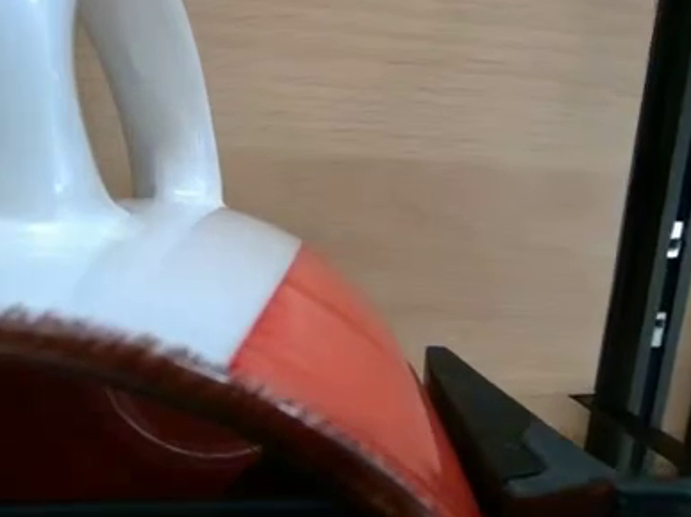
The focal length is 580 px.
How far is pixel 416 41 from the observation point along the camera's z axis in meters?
0.154

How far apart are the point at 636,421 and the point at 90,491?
214 millimetres

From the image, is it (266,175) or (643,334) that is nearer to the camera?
(266,175)

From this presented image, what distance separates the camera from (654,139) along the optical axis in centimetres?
21.8

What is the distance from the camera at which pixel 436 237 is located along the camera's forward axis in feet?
0.546

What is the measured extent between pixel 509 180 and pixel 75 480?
133 millimetres

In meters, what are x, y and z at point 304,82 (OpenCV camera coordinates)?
(-0.011, -0.045, 0.149)

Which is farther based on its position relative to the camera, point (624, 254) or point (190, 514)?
point (624, 254)

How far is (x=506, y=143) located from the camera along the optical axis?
0.545 feet

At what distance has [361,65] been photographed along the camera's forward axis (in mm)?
151

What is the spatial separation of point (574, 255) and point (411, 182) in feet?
0.195

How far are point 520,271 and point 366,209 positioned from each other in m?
0.053

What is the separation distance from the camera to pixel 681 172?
0.708 feet

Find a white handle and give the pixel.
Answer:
(27, 98)

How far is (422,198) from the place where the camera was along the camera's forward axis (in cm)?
16.3

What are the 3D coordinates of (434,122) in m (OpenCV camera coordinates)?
(0.024, -0.037, 0.160)

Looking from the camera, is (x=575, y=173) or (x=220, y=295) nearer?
(x=220, y=295)

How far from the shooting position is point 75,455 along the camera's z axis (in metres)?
0.105
